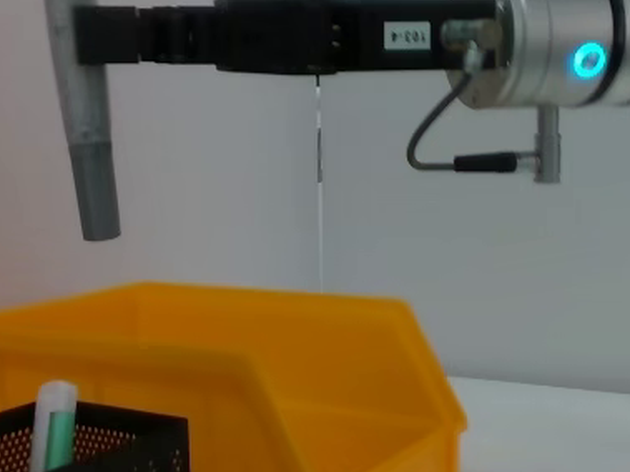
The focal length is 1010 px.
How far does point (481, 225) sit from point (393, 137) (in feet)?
0.356

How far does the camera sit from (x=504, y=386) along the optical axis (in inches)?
31.84

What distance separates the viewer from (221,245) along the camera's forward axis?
0.774 m

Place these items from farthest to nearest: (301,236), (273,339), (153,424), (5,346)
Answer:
(301,236), (273,339), (5,346), (153,424)

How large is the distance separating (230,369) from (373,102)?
0.495 meters

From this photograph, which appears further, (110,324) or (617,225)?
(617,225)

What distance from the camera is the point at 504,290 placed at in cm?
82.9

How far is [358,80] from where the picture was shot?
2.867ft

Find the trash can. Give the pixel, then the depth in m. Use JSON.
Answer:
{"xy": [339, 451], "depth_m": 0.532}

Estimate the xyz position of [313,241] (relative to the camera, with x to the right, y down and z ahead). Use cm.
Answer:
(-0.1, 0.5, 89.8)

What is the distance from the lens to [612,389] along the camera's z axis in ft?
2.600

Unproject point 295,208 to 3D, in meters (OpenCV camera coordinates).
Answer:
(-0.017, -0.024, 0.868)

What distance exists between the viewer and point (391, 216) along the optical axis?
87.2cm

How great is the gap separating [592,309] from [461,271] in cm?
11.3

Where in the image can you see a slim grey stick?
(77,68)

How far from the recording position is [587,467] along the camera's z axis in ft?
2.019

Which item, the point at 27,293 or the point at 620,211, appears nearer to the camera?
the point at 27,293

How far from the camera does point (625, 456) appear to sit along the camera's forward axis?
63.7cm

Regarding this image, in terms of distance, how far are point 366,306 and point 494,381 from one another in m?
0.338
